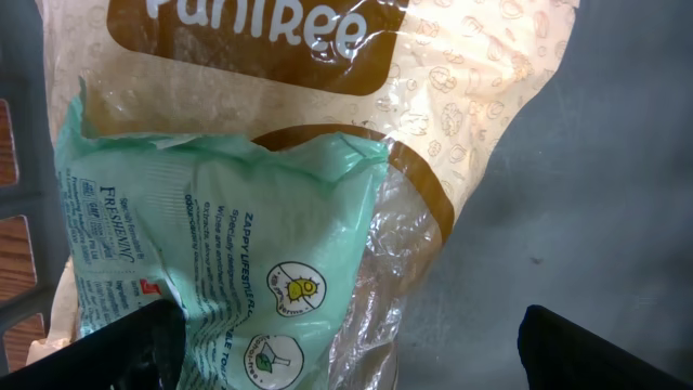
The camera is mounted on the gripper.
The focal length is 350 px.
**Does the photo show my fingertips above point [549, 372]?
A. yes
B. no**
A

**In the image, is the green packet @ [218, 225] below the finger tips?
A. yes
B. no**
B

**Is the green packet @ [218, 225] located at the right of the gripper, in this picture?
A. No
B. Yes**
A

